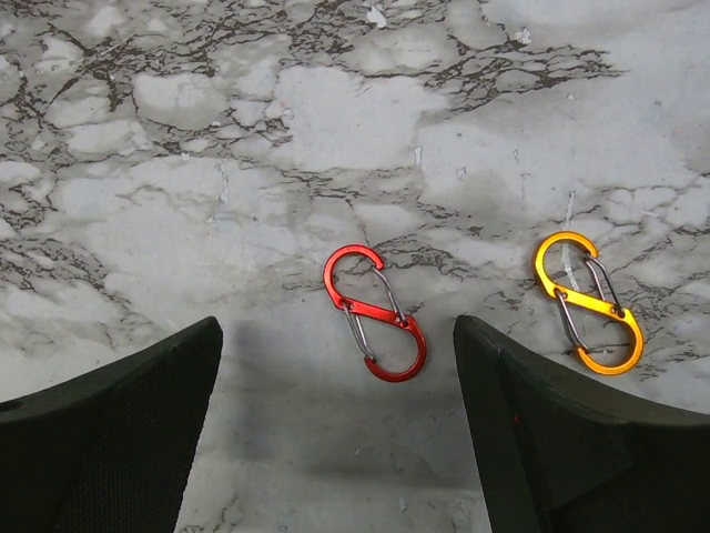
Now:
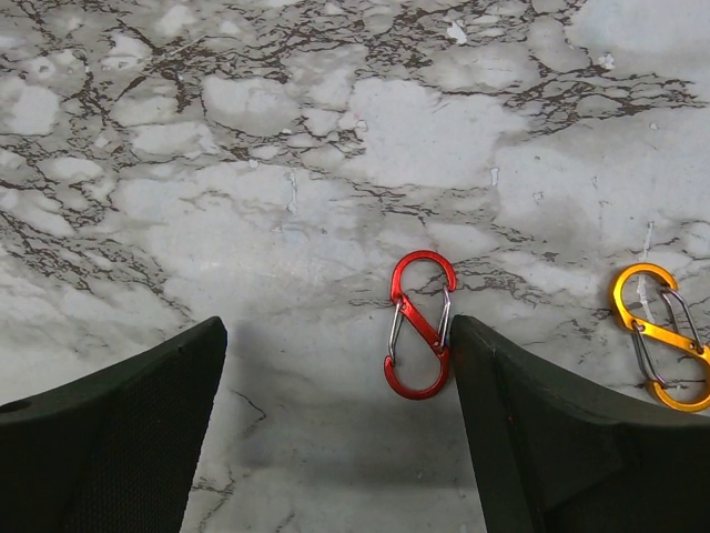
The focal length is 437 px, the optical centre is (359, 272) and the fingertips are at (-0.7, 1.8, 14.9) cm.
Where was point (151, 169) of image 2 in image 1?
[87, 168]
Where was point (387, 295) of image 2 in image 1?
[319, 278]
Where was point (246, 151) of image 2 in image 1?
[178, 145]
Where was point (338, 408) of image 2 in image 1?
[277, 390]
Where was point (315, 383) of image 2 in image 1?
[254, 367]
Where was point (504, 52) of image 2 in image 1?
[423, 33]
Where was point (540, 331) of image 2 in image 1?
[469, 304]
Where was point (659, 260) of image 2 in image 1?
[581, 228]
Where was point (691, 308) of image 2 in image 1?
[614, 273]
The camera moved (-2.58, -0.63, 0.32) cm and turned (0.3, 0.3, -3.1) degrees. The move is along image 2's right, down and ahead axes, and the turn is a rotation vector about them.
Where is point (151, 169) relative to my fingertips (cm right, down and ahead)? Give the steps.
In image 1: (87, 168)
Lens distortion: small
With the camera's turn undone = (87, 168) rotated by (-0.3, -0.3, 3.1) degrees = (90, 155)
Disparity in x = 90 - 151 = -61 px
Pixels from centre = 90 - 359 = -269 px
Depth = (focal length * move right - pixels from centre * move ahead) / disparity = (437 * (-2.58) - (-269) * 0.32) / (-61) = (-1127.46 - (-86.08)) / (-61) = -1041.38 / (-61) = 17.1 cm
Right of the camera = (x - centre x) * depth / focal length = (151 - 359) * 17.1 / 437 = -8.1 cm
Down from the camera = (y - centre y) * depth / focal length = (169 - 272) * 17.1 / 437 = -4.0 cm
From the fingertips = (right, down, depth) - fingertips = (-8.1, -4.0, 17.1) - (-0.7, 1.8, 14.9) = (-7.4, -5.8, 2.2) cm
Would closing now pinch that exact spot? no
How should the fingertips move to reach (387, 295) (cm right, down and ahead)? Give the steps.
In image 1: (319, 278)
Lens distortion: small
With the camera's turn undone = (319, 278) rotated by (-0.3, -0.3, 3.1) degrees = (316, 278)
Disparity in x = 316 - 387 = -71 px
Pixels from centre = 316 - 359 = -43 px
Depth = (focal length * move right - pixels from centre * move ahead) / disparity = (437 * (-2.58) - (-43) * 0.32) / (-71) = (-1127.46 - (-13.76)) / (-71) = -1113.7 / (-71) = 15.7 cm
Right of the camera = (x - centre x) * depth / focal length = (387 - 359) * 15.7 / 437 = 1.0 cm
Down from the camera = (y - centre y) * depth / focal length = (295 - 272) * 15.7 / 437 = 0.8 cm
From the fingertips = (right, down, depth) - fingertips = (1.0, 0.8, 15.7) - (-0.7, 1.8, 14.9) = (1.7, -1.0, 0.8) cm
Would closing now pinch that exact spot? maybe
